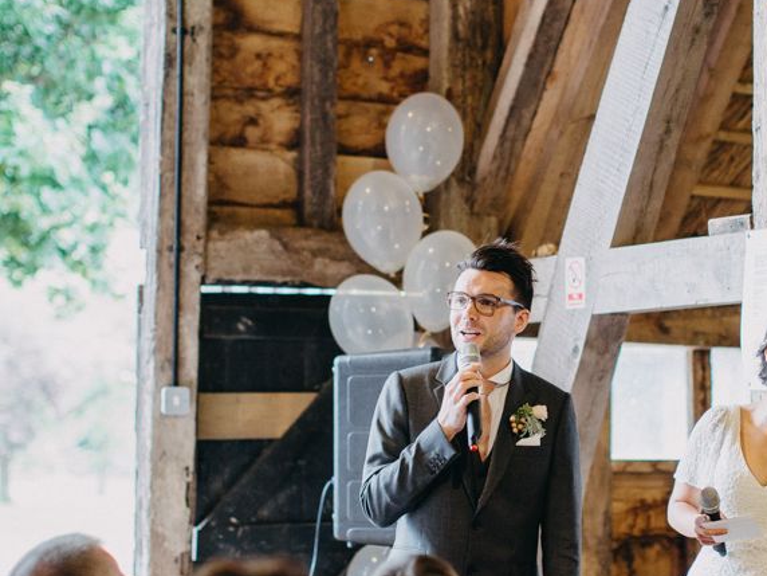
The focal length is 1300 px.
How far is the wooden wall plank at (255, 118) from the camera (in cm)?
532.4
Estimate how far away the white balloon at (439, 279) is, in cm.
489.5
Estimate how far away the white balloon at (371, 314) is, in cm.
494.1
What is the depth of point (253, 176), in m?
5.324
